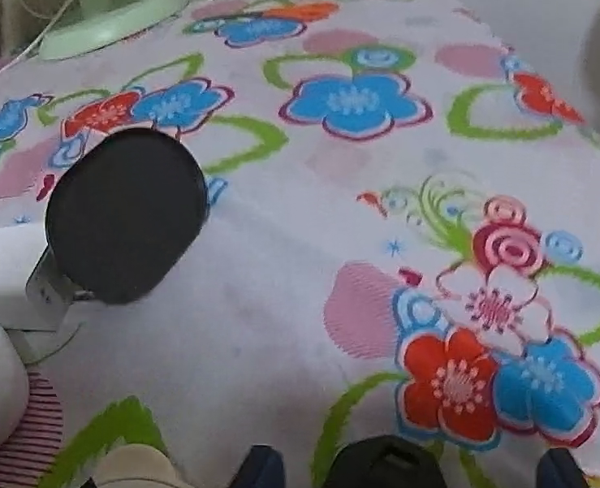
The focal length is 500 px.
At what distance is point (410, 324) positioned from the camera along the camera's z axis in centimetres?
15.6

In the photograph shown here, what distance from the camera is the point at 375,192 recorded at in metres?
0.210

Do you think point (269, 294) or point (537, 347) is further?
point (269, 294)

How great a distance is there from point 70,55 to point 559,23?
0.648 metres

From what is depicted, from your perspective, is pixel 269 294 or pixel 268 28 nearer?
pixel 269 294

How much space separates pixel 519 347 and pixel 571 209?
0.081m

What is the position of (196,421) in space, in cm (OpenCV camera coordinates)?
(-3.3, 5.2, 14.3)

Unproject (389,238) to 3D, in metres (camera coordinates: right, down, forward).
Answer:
(0.034, -0.002, 0.188)

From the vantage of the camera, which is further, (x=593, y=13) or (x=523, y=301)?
(x=593, y=13)

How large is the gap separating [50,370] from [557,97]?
298 mm

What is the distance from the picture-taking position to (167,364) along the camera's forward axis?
16.0 centimetres

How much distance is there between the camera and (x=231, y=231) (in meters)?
0.203

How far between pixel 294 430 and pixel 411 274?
0.228ft

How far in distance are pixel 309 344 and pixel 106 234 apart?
8.7 centimetres

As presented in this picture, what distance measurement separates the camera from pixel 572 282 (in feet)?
0.525

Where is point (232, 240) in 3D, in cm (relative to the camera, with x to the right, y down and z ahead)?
(-2.7, -0.2, 19.9)

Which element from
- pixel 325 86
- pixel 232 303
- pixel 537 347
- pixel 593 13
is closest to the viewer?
pixel 537 347

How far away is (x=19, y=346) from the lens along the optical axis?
0.178 m

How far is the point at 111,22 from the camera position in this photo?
456mm

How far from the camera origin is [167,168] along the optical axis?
20.3 centimetres

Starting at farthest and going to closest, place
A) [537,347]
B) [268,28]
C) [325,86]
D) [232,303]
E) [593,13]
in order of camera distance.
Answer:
[593,13] > [268,28] > [325,86] > [232,303] > [537,347]

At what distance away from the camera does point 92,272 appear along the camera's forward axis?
0.172 m

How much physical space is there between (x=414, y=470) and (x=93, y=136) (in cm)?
26.4
